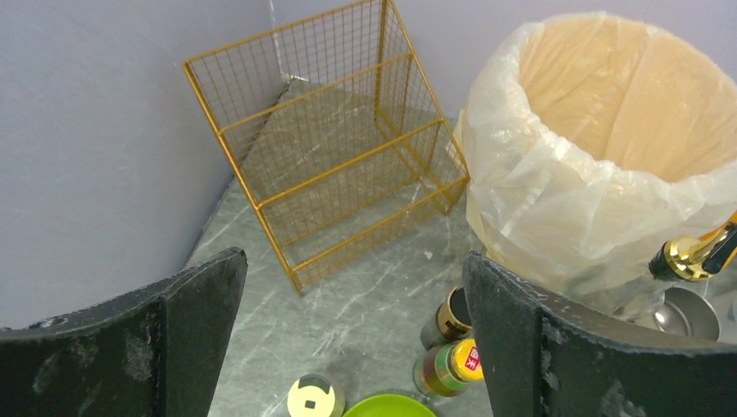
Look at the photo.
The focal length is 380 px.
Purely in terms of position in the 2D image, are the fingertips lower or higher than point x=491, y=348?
Higher.
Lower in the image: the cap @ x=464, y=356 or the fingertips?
The cap @ x=464, y=356.
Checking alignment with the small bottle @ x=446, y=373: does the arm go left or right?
Right.
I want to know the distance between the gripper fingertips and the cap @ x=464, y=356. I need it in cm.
20.8 cm.
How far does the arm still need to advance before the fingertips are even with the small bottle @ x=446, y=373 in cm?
2.1 cm.
